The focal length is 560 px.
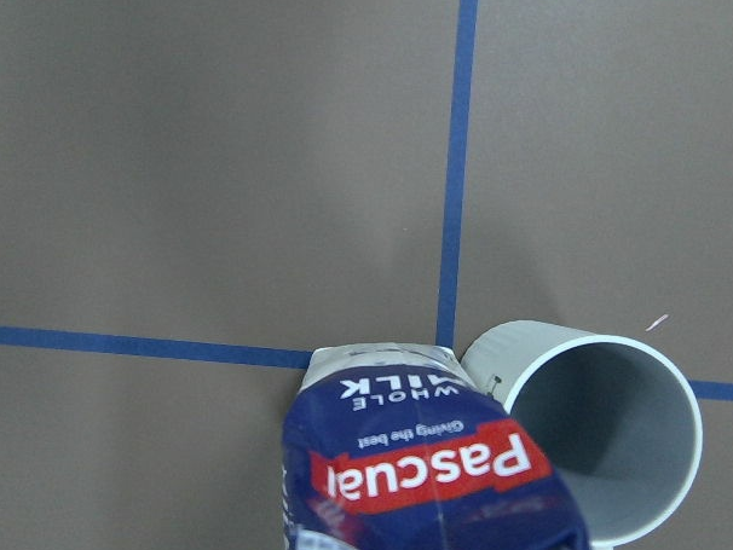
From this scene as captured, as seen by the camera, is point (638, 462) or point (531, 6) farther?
point (531, 6)

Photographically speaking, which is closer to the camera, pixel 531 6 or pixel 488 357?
pixel 488 357

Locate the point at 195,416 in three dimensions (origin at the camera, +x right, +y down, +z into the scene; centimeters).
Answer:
(-9.9, 8.2, 32.4)

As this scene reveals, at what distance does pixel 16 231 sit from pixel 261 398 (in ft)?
0.55

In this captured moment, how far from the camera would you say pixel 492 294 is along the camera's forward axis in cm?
33.0

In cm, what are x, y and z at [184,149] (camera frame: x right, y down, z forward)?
(-10.4, -7.2, 32.1)

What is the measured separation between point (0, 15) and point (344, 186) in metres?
0.22

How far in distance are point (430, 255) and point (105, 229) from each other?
186mm

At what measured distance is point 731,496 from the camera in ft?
1.11

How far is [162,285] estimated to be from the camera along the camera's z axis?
1.055 ft

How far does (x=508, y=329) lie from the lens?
12.08 inches

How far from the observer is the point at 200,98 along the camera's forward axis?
321mm

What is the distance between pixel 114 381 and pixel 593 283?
0.931ft

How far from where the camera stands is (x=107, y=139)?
319 mm

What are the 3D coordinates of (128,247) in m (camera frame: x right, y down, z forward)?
(-0.135, -0.016, 0.320)

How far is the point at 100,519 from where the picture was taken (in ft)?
1.06

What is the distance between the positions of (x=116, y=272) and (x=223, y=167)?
8.5cm

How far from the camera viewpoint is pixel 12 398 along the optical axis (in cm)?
31.9

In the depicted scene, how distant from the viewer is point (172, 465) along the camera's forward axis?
12.74 inches

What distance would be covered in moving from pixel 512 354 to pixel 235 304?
0.16 meters
